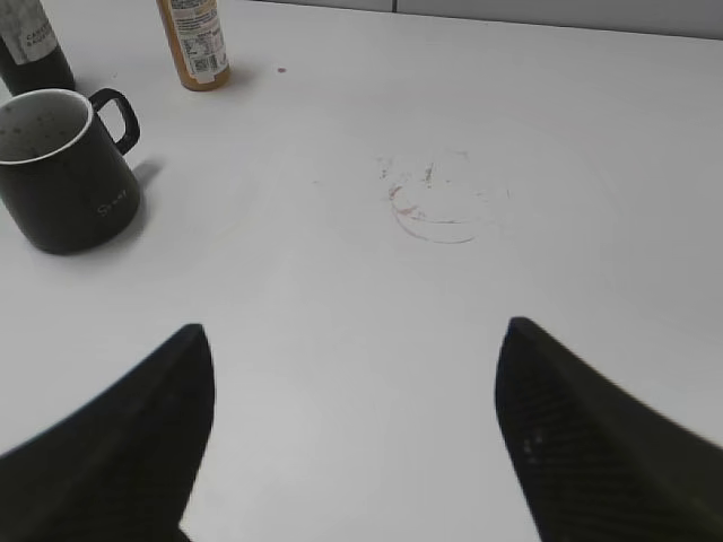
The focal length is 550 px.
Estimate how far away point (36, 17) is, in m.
0.478
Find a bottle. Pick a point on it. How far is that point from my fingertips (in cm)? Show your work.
Where the fingertips would meet: at (358, 366), depth ≈ 12.1 cm
Bottle: at (192, 23), depth ≈ 49.4 cm
Ahead = object depth − fingertip depth = 49.4 − 12.1 = 37.3 cm
Right of the fingertips ≈ -15.0 cm
Down from the fingertips ≈ -22.7 cm
Distance = √(ahead² + right² + down²) = √(37.3² + (-15.0)² + (-22.7)²) = 46.2 cm
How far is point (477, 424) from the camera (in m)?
0.328
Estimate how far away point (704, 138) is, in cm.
48.6
